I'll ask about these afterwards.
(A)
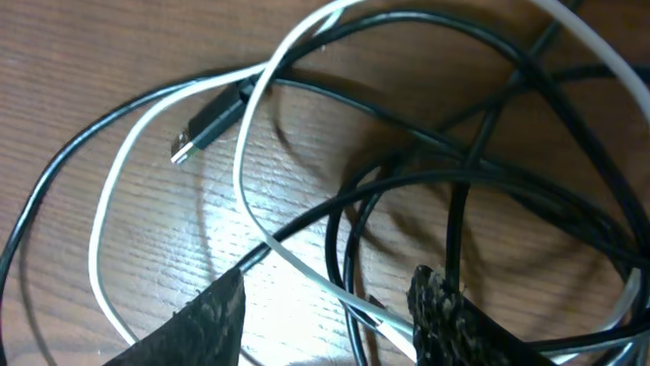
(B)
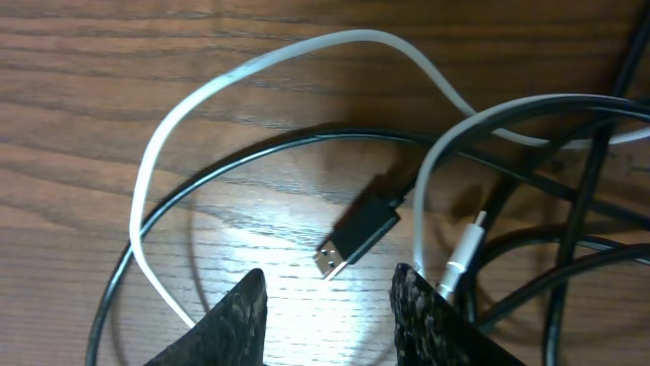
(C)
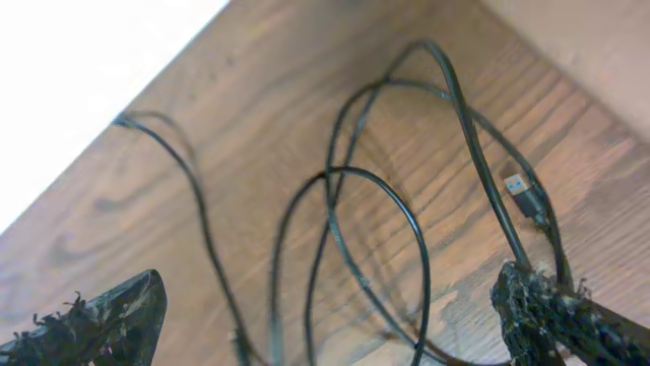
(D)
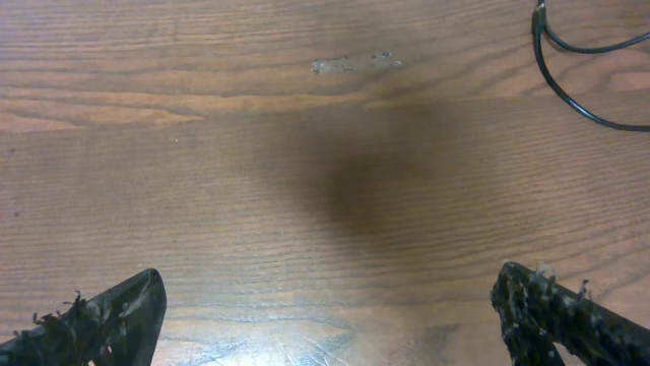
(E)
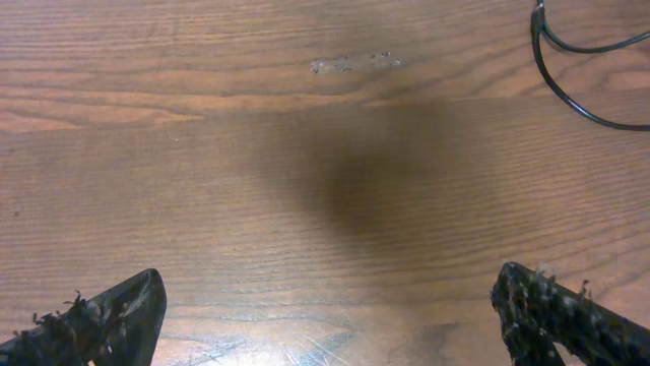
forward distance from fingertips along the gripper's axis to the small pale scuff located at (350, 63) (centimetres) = 24.8
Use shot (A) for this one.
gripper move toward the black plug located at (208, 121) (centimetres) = 4.8 left / 3.7 up / 6.4 forward
